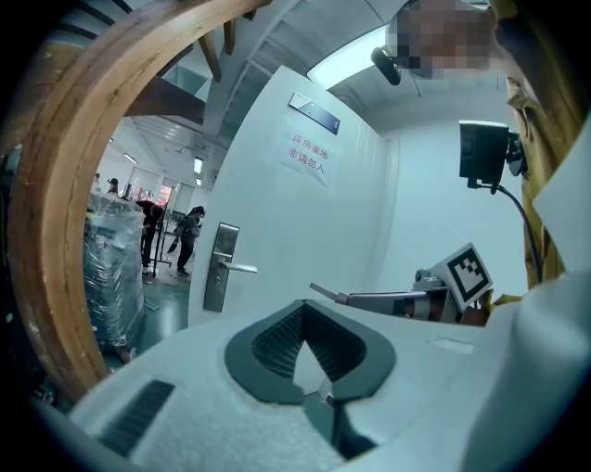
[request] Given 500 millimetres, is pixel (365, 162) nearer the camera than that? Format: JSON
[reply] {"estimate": false}
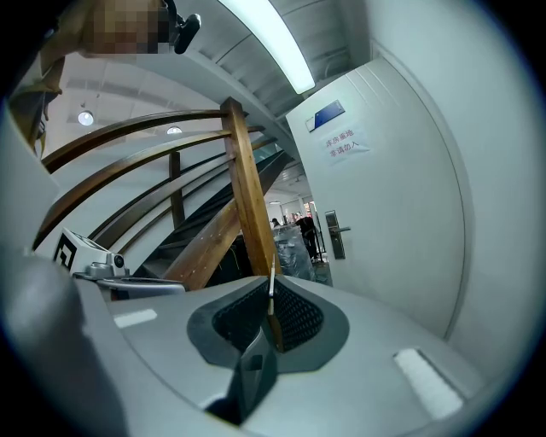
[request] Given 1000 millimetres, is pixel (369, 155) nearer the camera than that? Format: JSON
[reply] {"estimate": true}
